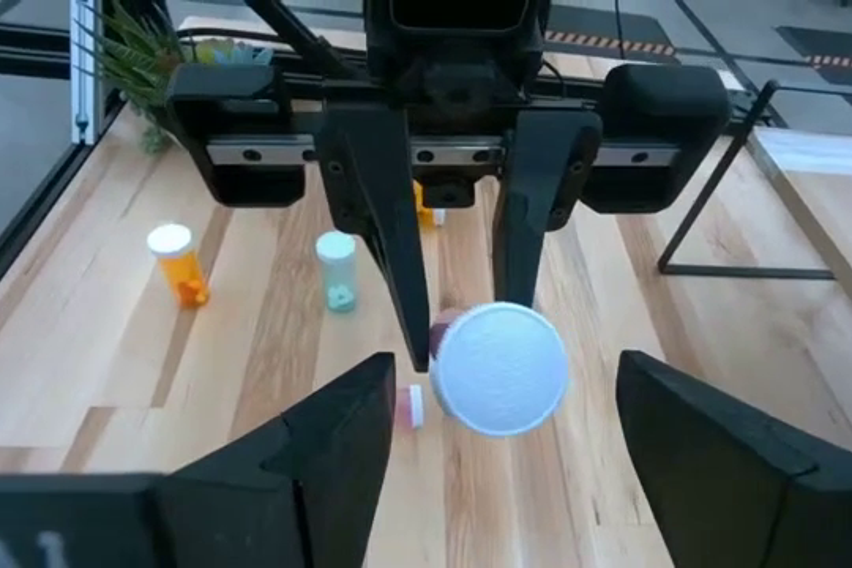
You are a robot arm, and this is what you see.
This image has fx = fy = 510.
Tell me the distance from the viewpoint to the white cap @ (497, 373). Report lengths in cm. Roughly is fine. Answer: It's about 10 cm away.
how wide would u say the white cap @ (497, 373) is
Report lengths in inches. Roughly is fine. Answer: roughly 1 in
